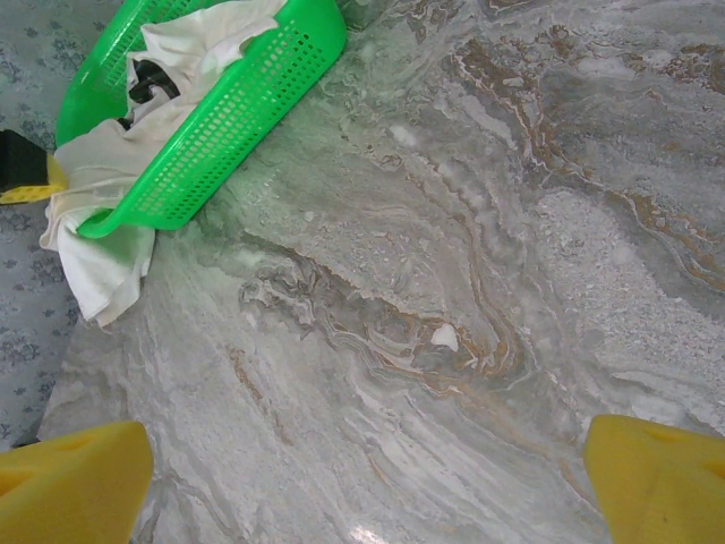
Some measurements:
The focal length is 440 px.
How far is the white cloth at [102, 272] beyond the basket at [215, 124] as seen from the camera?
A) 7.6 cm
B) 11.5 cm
A
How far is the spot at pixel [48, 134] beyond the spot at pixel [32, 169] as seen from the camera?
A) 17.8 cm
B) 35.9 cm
A
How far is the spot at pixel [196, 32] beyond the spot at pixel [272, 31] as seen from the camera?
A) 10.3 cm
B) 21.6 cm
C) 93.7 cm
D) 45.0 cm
A
